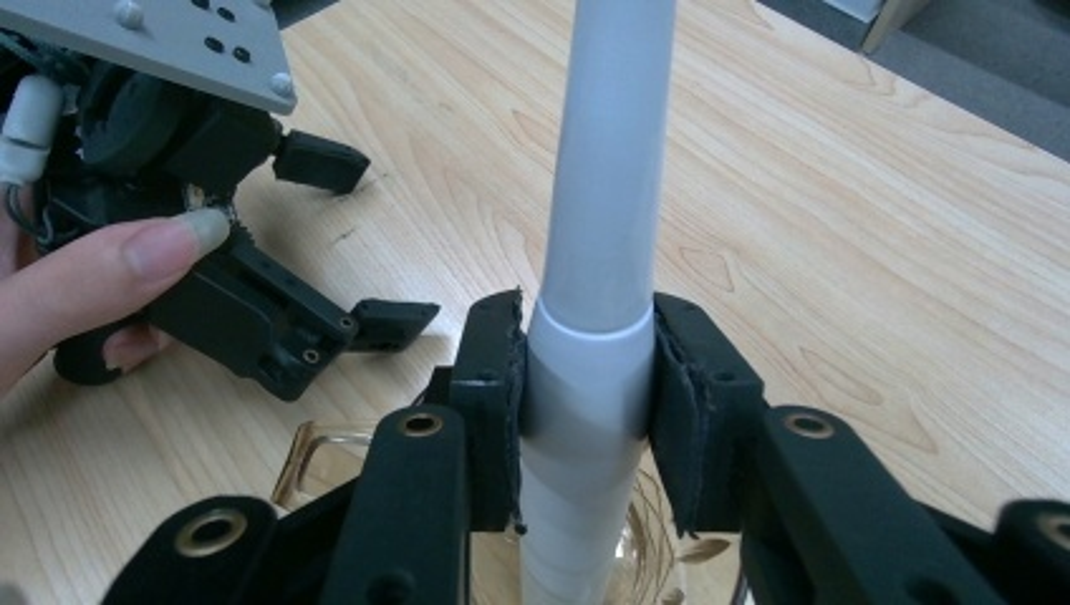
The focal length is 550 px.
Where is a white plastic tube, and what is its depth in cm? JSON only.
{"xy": [591, 321], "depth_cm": 8.3}
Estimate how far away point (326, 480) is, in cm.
21.2
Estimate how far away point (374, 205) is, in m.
0.28
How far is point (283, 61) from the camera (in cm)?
16.2
